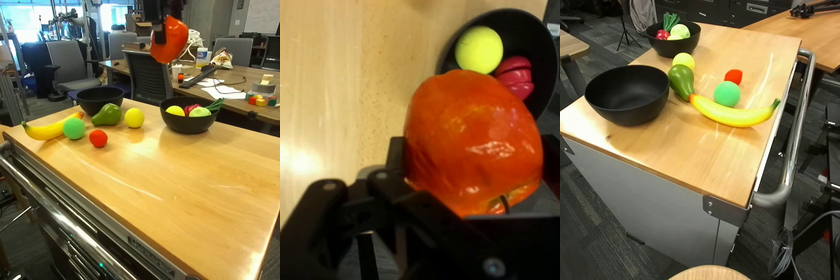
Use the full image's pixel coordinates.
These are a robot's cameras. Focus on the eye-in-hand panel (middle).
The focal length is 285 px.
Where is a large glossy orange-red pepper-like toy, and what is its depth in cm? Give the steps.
Pixel: (474, 128)
Opposite edges: (407, 145), (541, 139)
Size in pixels = sqrt((541 - 407)**2 + (145 - 139)**2) = 134 px
Actual size ~ 6.7 cm
Distance from the camera = focal length * actual size / size in pixels = 285 * 6.7 / 134 = 14.2 cm
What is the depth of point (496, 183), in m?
0.13
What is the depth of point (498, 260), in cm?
6.7
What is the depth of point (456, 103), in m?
0.14
